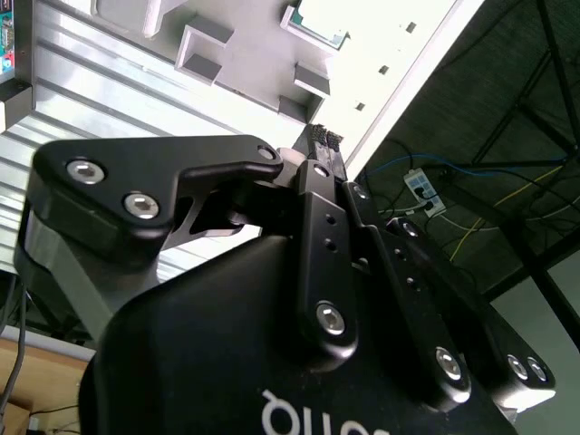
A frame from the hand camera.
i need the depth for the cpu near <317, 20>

Somewhere near 28.7 centimetres.

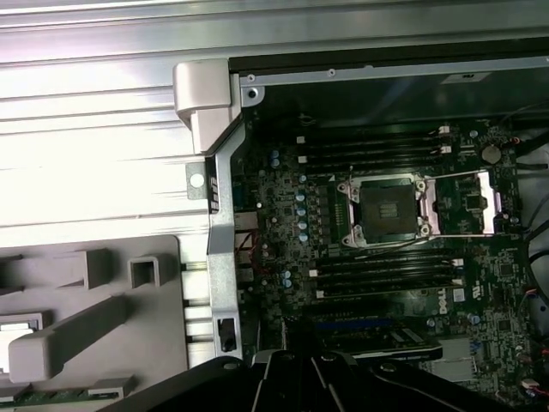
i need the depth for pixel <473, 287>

Somewhere near 35.5 centimetres.

